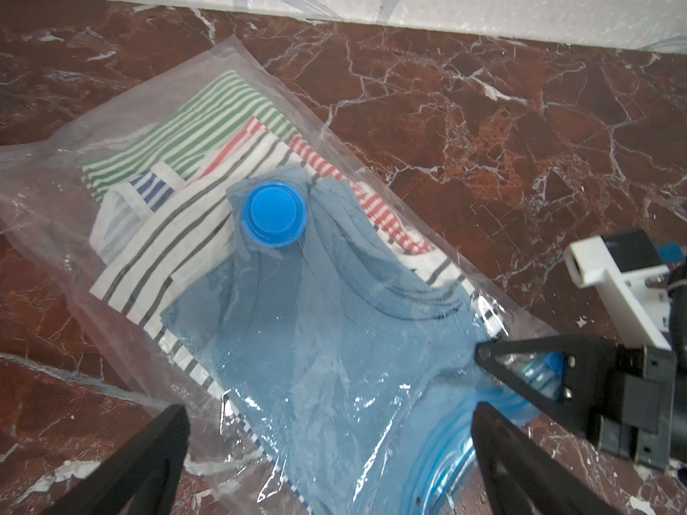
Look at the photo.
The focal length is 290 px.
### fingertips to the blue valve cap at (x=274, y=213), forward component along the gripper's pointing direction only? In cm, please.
About 17 cm

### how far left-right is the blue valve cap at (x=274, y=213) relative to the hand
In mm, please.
44 mm left

